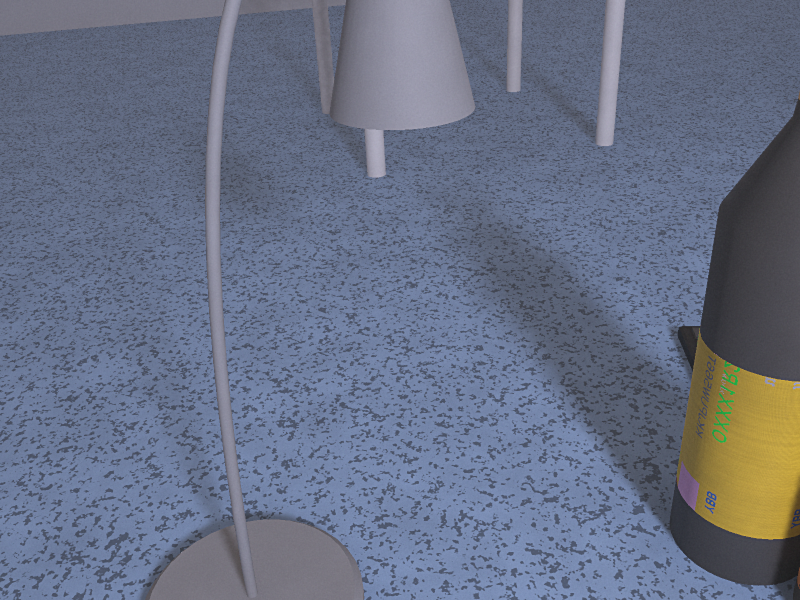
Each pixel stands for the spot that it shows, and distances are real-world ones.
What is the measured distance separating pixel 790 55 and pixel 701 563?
62.65 inches

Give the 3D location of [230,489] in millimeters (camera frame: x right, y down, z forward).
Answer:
(-95, 107, 446)

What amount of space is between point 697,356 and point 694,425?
0.144 ft

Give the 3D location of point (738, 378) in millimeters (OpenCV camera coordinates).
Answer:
(189, 44, 441)

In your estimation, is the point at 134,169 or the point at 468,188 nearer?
the point at 468,188

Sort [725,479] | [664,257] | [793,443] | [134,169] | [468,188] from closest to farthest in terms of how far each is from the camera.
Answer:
[793,443]
[725,479]
[664,257]
[468,188]
[134,169]

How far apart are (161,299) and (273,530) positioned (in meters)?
0.415

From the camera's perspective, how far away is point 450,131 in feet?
4.517

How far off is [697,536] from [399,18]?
36.6 cm

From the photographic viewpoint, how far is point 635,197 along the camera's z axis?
1072 millimetres

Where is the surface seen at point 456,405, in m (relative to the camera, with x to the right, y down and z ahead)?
(0.048, 0.090, 0.678)

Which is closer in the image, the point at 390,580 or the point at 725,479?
the point at 725,479

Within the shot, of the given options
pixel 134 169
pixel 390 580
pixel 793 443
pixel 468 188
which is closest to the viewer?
pixel 793 443

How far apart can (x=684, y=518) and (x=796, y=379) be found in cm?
13.8

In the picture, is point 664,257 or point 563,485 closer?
point 563,485

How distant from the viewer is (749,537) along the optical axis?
48.1cm

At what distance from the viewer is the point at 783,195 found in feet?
1.302

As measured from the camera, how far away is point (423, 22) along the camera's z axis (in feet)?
1.319

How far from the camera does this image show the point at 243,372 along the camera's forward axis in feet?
2.423

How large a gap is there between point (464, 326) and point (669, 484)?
0.897 feet

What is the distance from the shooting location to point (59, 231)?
3.478ft

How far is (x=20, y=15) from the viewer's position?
248.2cm

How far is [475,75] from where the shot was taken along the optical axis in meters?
1.732
